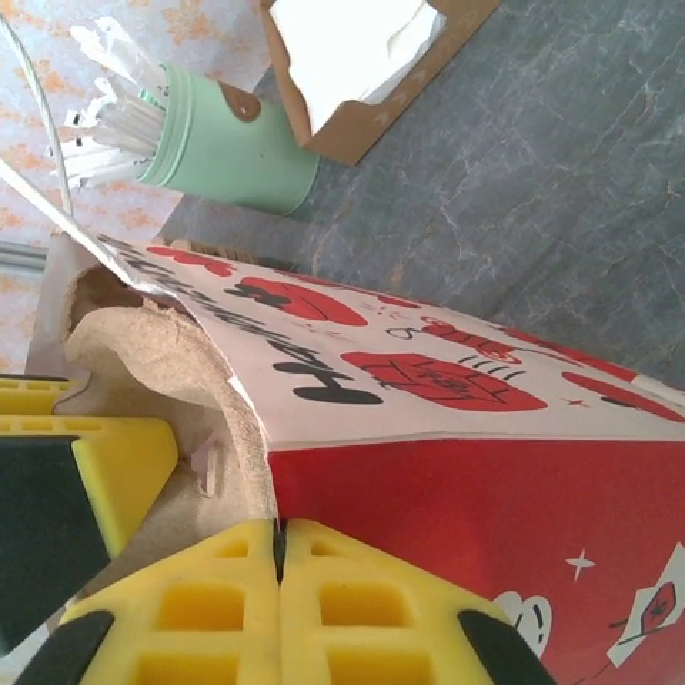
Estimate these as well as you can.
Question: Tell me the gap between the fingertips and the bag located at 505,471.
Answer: Roughly 2.1 in

